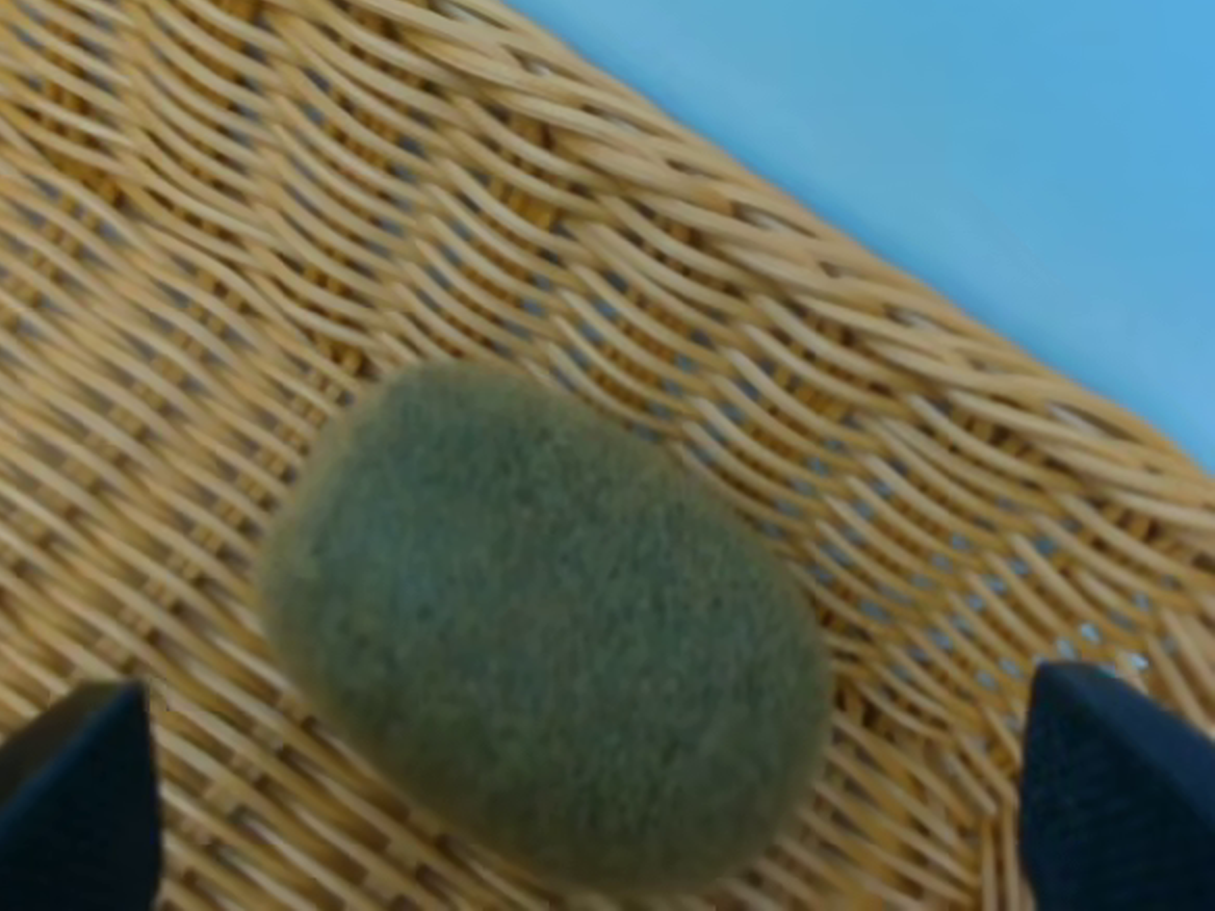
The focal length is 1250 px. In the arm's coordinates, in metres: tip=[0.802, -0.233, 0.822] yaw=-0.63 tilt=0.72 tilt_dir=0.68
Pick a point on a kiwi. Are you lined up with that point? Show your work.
Kiwi: at (550, 620)
Where the gripper would land if it went straight down: (532, 755)
Error right in the image ≈ 0.002 m
Error up in the image ≈ 0.015 m
Image right, in the arm's axes = (cos(yaw), sin(yaw)) = (cos(-0.63), sin(-0.63)) = (0.808, -0.589)
Image up, in the arm's axes = (-sin(yaw), cos(yaw)) = (0.589, 0.808)
Move = error right * image right + error up * image up = 0.002 * (0.808, -0.589) + 0.015 * (0.589, 0.808) = (0.010, 0.011) m
New position = tip + move = (0.802, -0.233) + (0.010, 0.011) = (0.812, -0.222) m
Distance to move = sqrt(0.010^2 + 0.011^2) = 0.015 m
Lined up (within 0.02 m)? 0.015 < 0.02, so yes
